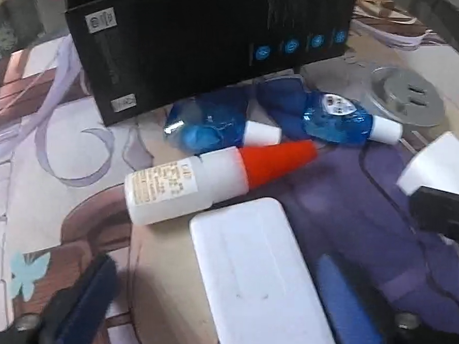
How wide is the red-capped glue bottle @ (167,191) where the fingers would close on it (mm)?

Best guess: 21mm.

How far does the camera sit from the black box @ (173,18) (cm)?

The depth is 13.9cm.

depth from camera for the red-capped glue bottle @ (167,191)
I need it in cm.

Depth: 12.5cm.

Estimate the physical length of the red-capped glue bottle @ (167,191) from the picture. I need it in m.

0.086m, roughly.

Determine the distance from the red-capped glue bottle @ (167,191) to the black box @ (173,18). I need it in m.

Roughly 0.082m.

